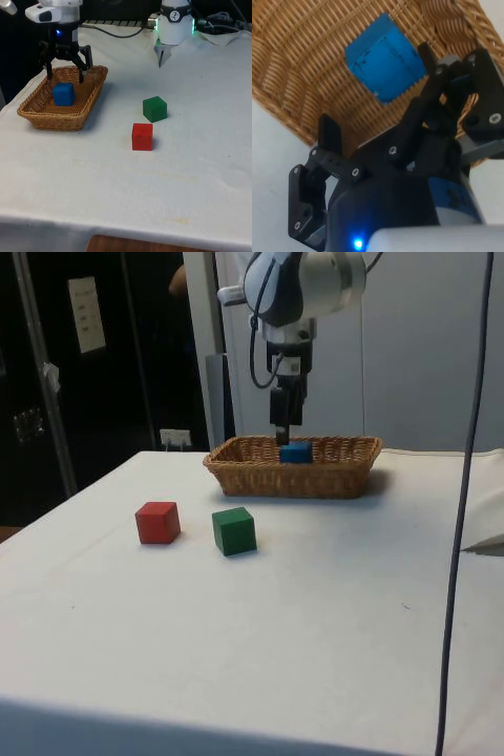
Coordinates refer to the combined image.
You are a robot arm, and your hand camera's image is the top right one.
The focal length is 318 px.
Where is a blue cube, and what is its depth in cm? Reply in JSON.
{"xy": [385, 58], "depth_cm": 26.0}
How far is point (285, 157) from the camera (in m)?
0.399
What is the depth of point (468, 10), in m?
0.251
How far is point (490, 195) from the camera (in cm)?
44.4
